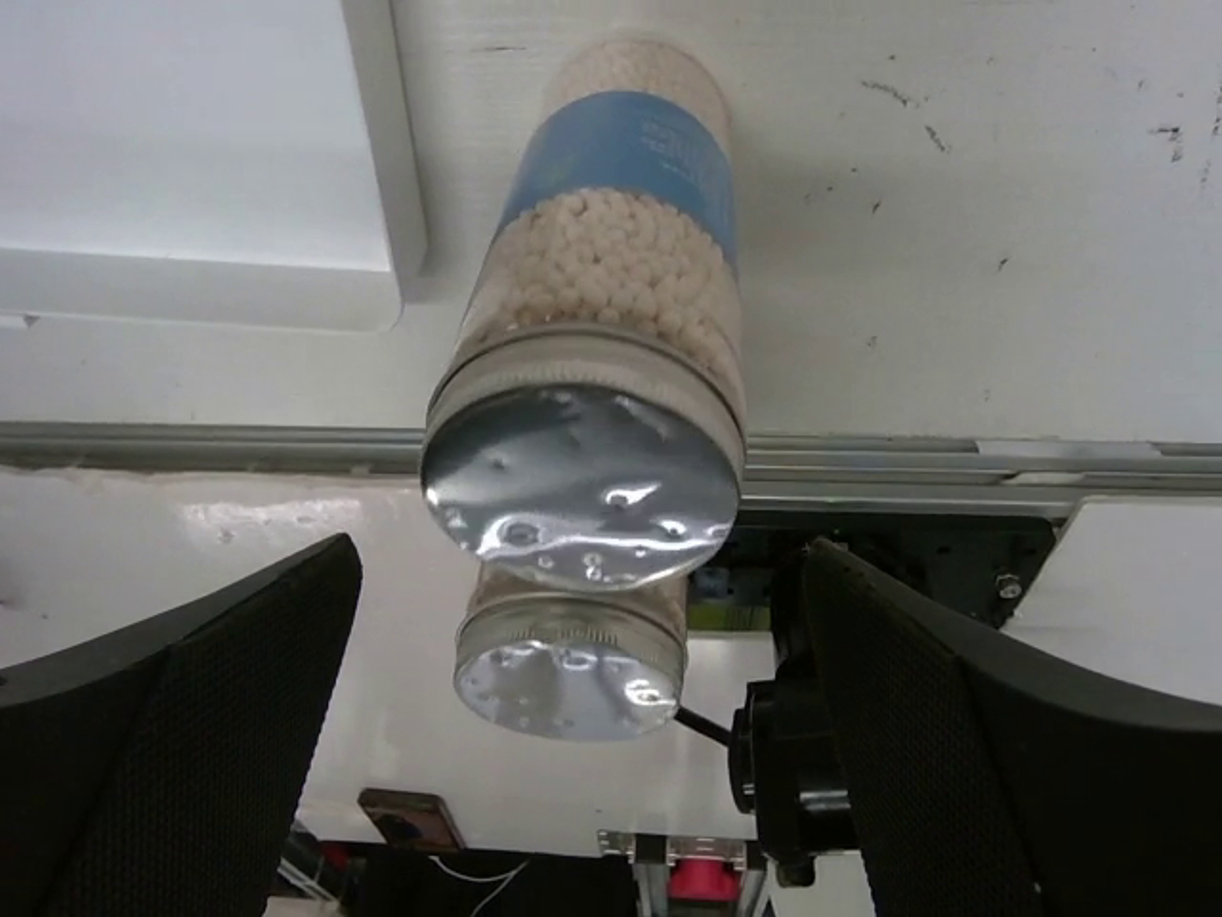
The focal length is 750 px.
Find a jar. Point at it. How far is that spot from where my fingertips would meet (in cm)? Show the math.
Where the fingertips would meet: pixel (579, 553), depth ≈ 14.9 cm
Jar: pixel (554, 663), depth ≈ 17.3 cm
Forward = object depth − fingertip depth = 17.3 − 14.9 = 2.4 cm
Right of the fingertips ≈ -0.7 cm
Down from the fingertips ≈ 2.8 cm
Total distance = √(forward² + right² + down²) = √(2.4² + (-0.7)² + 2.8²) = 3.8 cm
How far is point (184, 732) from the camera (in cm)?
8.9
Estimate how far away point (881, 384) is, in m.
0.30
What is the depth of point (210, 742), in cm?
9.5
